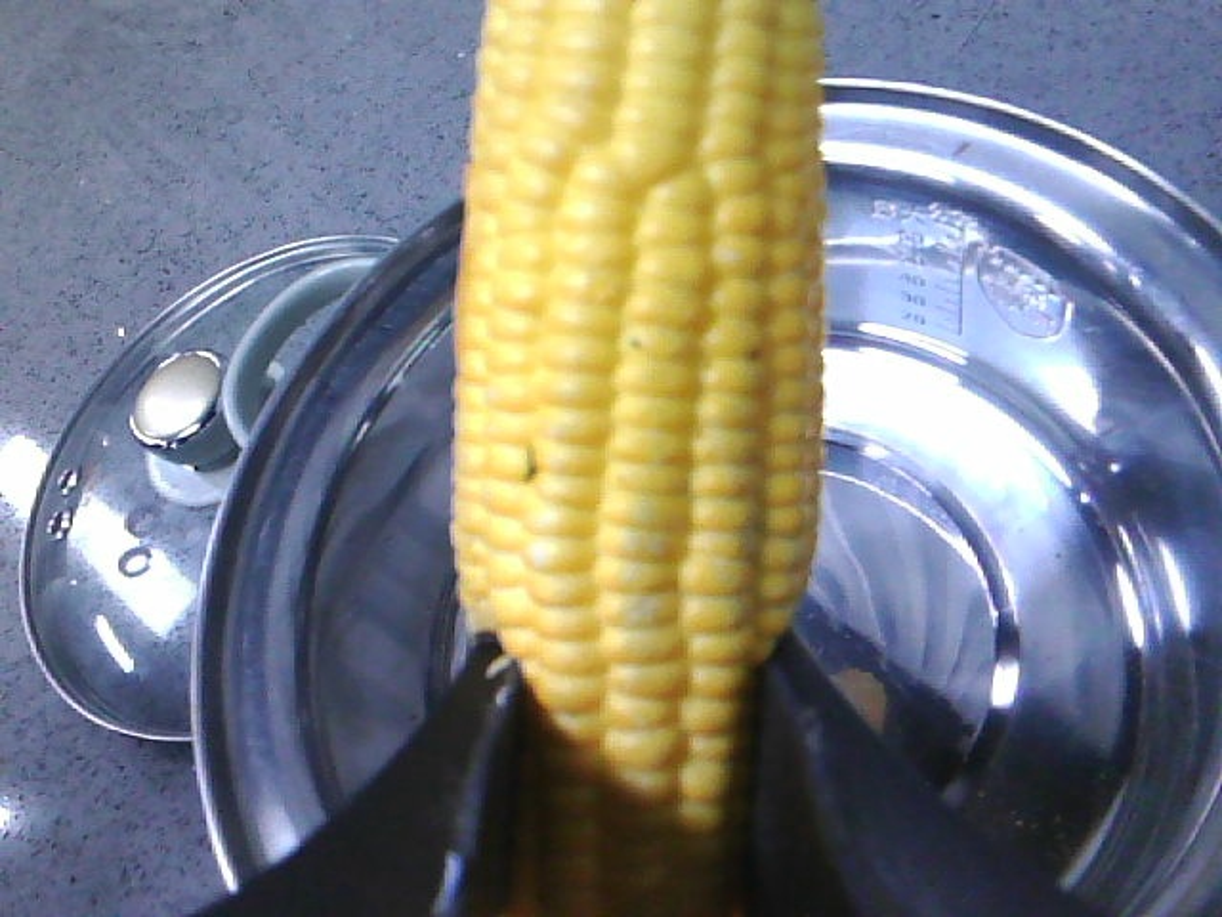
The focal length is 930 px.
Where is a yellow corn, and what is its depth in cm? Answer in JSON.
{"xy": [640, 381], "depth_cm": 9.0}
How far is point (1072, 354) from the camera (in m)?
0.22
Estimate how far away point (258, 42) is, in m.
0.57
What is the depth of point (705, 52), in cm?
8.8
